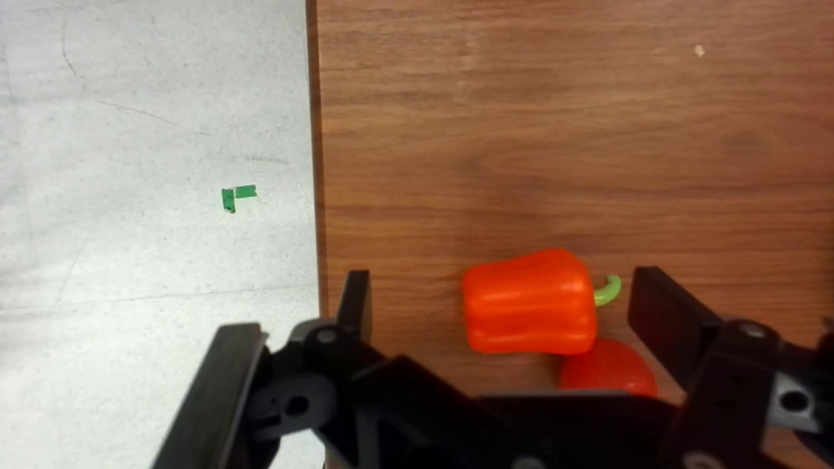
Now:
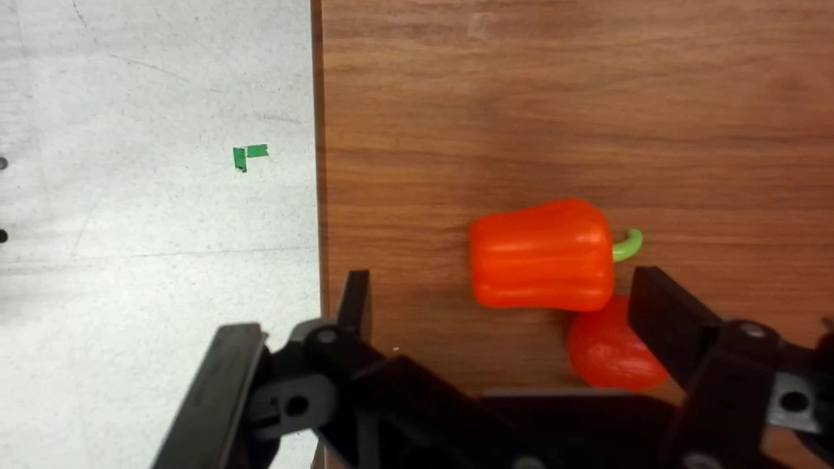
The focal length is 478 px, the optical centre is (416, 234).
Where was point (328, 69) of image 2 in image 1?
[326, 133]
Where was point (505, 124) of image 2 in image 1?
[491, 180]
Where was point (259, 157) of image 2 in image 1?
[248, 197]
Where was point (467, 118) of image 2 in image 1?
[455, 175]
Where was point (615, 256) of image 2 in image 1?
[597, 302]
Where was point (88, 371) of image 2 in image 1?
[72, 420]
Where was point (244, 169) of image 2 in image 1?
[232, 210]
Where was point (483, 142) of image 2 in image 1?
[470, 197]
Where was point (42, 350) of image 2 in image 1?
[23, 399]
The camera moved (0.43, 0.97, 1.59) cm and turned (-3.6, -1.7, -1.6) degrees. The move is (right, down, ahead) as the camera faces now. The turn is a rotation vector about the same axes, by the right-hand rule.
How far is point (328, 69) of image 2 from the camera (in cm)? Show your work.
Same point in image 1: (326, 133)
Lens distortion: small
Without the rotation = (326, 133) rotated by (3.6, 1.7, 1.6) degrees = (343, 99)
Parallax in y = 99 − 69 = 30 px
Pixels from centre = 99 − 234 = -135 px
Depth = (focal length × move down − pixels from centre × move ahead) / parallax = (478 × 0.97 − (-135) × 1.59) / 30 = (463.66 − (-214.65)) / 30 = 678.31 / 30 = 22.6 cm
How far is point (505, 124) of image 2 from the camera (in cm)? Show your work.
Same point in image 1: (491, 180)
Lens distortion: small
Without the rotation = (491, 180) rotated by (3.6, 1.7, 1.6) degrees = (508, 151)
Parallax in y = 151 − 124 = 27 px
Pixels from centre = 151 − 234 = -83 px
Depth = (focal length × move down − pixels from centre × move ahead) / parallax = (478 × 0.97 − (-83) × 1.59) / 27 = (463.66 − (-131.97)) / 27 = 595.63 / 27 = 22.1 cm
